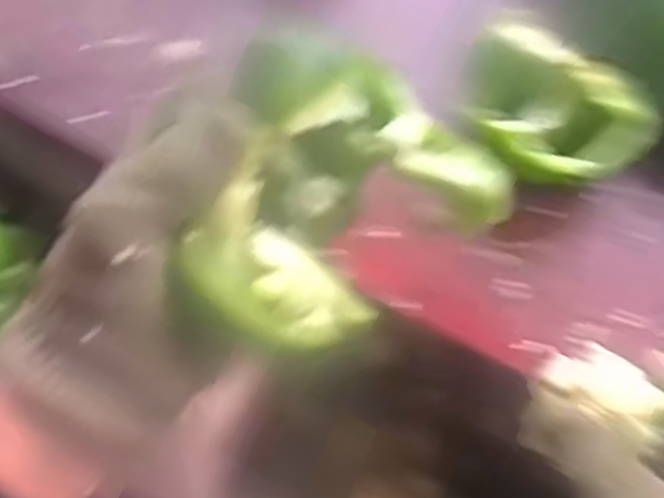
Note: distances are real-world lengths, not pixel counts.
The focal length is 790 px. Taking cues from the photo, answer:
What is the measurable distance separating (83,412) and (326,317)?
8.7cm

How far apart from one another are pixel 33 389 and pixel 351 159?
0.13 meters

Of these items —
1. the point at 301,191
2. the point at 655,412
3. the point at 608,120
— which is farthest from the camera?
the point at 608,120

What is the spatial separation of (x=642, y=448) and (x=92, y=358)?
0.22 meters

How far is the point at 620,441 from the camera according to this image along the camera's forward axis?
12.97 inches

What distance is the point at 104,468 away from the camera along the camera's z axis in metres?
0.28

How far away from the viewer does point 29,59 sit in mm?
527

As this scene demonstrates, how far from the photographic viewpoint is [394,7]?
685 mm

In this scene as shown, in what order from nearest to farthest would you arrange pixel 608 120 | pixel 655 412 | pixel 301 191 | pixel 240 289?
1. pixel 240 289
2. pixel 301 191
3. pixel 655 412
4. pixel 608 120

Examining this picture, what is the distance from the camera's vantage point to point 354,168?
29.2 cm

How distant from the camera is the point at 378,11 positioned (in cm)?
68.5

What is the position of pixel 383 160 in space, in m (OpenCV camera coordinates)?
(0.019, -0.033, 0.292)

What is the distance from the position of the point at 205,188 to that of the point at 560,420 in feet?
0.62

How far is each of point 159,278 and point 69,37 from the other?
0.33 m

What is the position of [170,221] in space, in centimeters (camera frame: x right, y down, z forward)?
(-5.2, -0.9, 25.7)

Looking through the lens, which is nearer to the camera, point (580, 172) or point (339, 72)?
point (339, 72)

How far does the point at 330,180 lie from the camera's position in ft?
0.97

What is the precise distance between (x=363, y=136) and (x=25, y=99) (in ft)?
1.07

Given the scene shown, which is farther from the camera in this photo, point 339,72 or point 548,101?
point 548,101

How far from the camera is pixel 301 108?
27.4 cm

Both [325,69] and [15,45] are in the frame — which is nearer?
[325,69]

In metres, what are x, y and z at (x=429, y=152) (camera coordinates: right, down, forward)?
(0.036, -0.036, 0.292)

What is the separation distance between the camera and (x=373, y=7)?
68.3 cm
